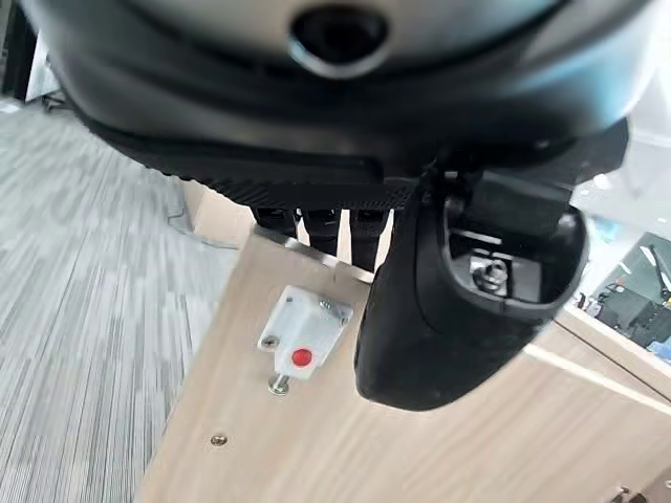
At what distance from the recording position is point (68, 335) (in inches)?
33.69

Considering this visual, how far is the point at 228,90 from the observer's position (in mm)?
47

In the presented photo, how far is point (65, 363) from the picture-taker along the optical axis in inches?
30.97

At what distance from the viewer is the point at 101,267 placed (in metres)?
1.14

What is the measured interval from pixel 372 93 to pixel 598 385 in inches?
7.20

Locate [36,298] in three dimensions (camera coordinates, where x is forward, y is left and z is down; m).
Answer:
(0.903, 0.902, 0.090)

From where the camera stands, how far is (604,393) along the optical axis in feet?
0.52

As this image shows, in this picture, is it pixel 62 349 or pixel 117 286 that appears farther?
pixel 117 286

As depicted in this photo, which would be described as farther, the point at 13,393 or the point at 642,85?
the point at 13,393

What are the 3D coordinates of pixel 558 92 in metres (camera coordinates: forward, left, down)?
(0.043, -0.029, -0.024)

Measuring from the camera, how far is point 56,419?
2.188ft

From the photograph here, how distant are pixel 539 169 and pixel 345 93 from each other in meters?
0.03

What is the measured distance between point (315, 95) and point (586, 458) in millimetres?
238

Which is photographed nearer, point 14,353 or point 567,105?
point 567,105

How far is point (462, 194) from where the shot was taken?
0.172 feet

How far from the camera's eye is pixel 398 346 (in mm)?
66
